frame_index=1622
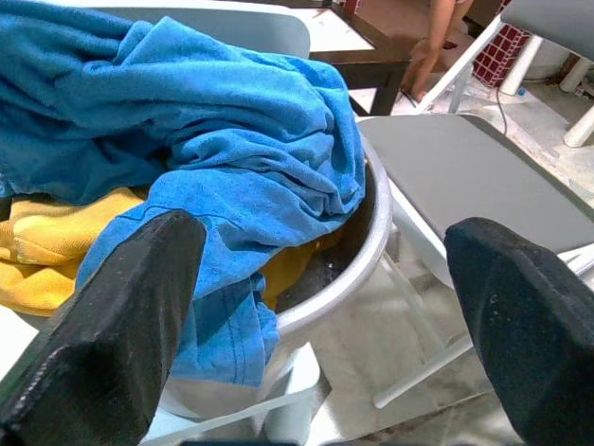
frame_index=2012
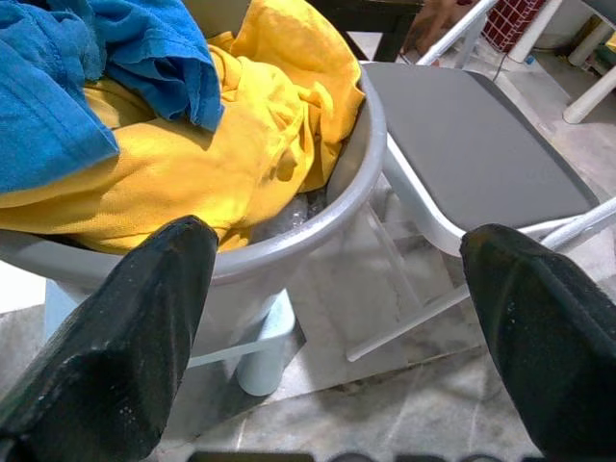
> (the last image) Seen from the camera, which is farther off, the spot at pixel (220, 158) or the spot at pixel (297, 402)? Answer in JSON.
{"answer": "spot at pixel (297, 402)"}
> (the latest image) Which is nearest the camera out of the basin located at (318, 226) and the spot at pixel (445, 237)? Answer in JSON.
{"answer": "basin located at (318, 226)"}
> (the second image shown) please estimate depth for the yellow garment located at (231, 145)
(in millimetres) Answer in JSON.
{"answer_mm": 268}
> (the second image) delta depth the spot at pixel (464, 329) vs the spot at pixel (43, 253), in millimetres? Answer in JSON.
{"answer_mm": 763}
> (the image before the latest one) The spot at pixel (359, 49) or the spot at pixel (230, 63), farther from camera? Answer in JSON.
{"answer": "spot at pixel (359, 49)"}
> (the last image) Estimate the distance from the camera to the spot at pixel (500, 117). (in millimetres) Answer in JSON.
{"answer_mm": 740}
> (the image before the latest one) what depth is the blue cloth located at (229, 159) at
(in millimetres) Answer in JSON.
{"answer_mm": 233}
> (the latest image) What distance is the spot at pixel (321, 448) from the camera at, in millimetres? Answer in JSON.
{"answer_mm": 749}
